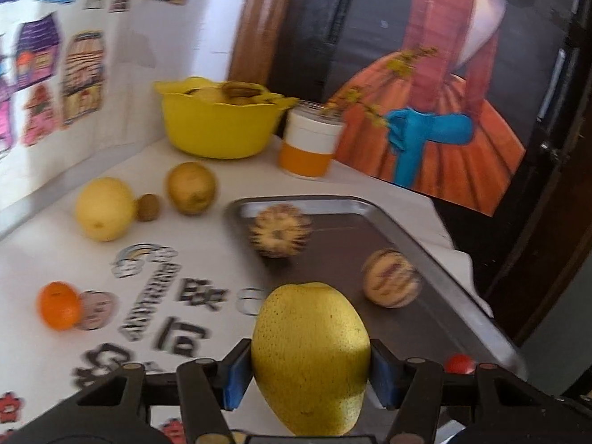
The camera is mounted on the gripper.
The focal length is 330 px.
**Question:** A guess about which side of the kiwi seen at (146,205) the striped fruit seen at (392,283) is on turned out correct. Which side was guessed, right or left?
(a) right
(b) left
**Answer:** a

**Question:** To set a cup at the far right of the pair in the image, next to which object should it go, the kiwi or the striped fruit seen at (392,283)?
(a) the kiwi
(b) the striped fruit
**Answer:** b

**Question:** If the metal tray seen at (445,322) were slid sideways to the farther side edge of the photo, which edge would it reach, left or right?
(a) right
(b) left
**Answer:** b

**Question:** In a left-right mirrored copy of this photo, which side shows the yellow bowl seen at (201,128), right or left?
(a) left
(b) right
**Answer:** b

